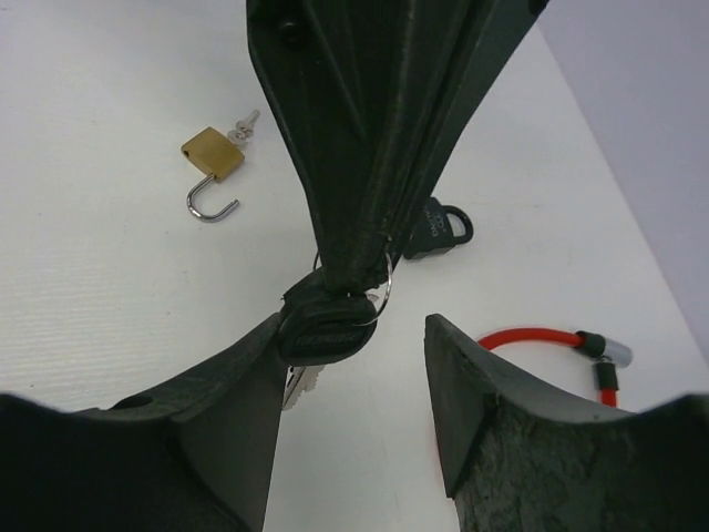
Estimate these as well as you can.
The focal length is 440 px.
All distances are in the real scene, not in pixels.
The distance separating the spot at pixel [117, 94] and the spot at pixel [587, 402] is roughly 37 cm.
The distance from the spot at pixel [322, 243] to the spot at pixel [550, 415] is 7 cm.
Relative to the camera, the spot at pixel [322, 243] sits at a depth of 11 cm.
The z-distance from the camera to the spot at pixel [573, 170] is 57 cm.
